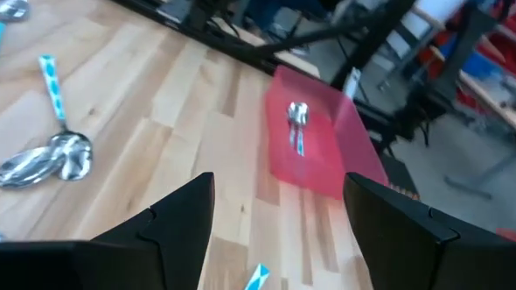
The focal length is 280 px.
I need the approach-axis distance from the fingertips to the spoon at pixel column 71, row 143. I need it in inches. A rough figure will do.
7
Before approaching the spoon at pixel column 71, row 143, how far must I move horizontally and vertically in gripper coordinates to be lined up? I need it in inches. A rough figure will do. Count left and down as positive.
8, 2
